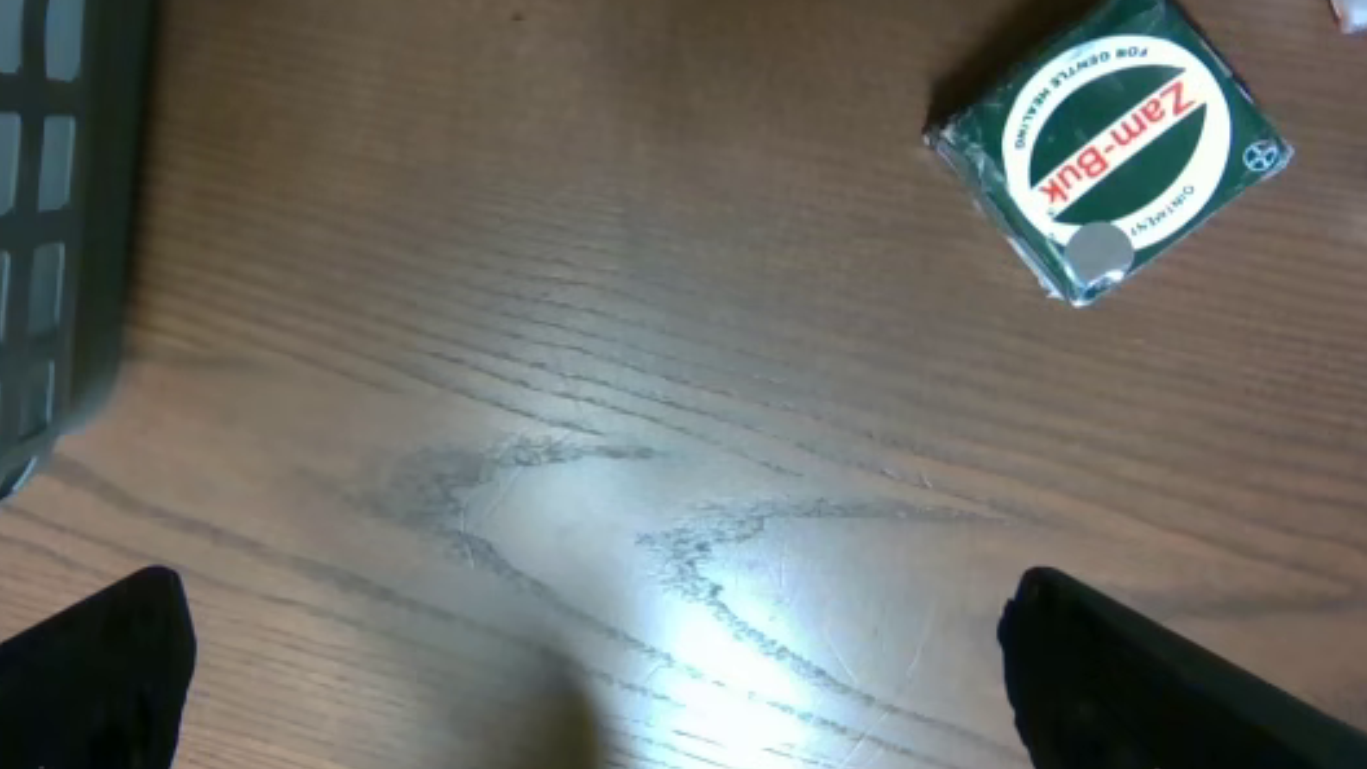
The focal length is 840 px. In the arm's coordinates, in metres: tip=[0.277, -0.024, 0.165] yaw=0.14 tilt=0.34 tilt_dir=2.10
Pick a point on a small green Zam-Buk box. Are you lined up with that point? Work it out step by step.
Small green Zam-Buk box: pixel (1114, 135)
Where the gripper would land: (659, 350)
Offset right in the picture ≈ 0.117 m
Offset up in the picture ≈ 0.066 m
Picture right, in the arm's axes = (cos(yaw), sin(yaw)) = (cos(0.14), sin(0.14)) = (0.990, 0.140)
Picture up, in the arm's axes = (-sin(yaw), cos(yaw)) = (-0.140, 0.990)
Move = offset right × picture right + offset up × picture up = 0.117 × (0.990, 0.140) + 0.066 × (-0.140, 0.990) = (0.107, 0.082) m
Goal = tip + move = (0.277, -0.024) + (0.107, 0.082) = (0.384, 0.058) m
Distance to move = √(0.107² + 0.082²) = 0.135 m
Lined up (within 0.02 m)? 0.135 ≥ 0.02, so no
